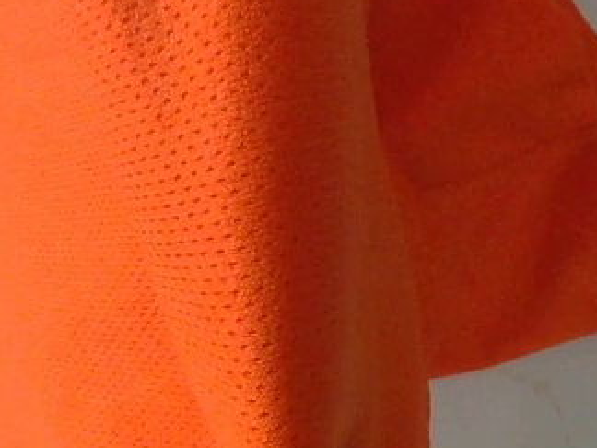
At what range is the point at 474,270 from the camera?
0.233 meters

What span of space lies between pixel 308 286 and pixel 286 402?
0.51 inches

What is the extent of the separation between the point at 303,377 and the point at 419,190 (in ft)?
0.519

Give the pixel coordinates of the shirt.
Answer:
(188, 144)

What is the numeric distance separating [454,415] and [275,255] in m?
0.177

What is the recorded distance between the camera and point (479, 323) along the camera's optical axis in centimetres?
23.3

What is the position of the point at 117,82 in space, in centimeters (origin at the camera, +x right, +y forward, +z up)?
(-2.5, 9.8, 1.9)

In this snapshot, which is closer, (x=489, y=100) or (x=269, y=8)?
(x=269, y=8)

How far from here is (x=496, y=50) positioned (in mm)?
226

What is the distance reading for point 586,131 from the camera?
0.770 feet

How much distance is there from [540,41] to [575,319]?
0.292 feet

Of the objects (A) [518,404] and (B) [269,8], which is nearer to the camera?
(B) [269,8]

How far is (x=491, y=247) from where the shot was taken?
9.21 inches

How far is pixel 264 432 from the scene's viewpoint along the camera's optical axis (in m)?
0.077

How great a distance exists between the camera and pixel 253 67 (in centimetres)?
8.5

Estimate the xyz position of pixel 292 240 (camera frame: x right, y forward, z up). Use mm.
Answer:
(-1, 81, -2)

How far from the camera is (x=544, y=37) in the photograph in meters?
0.228
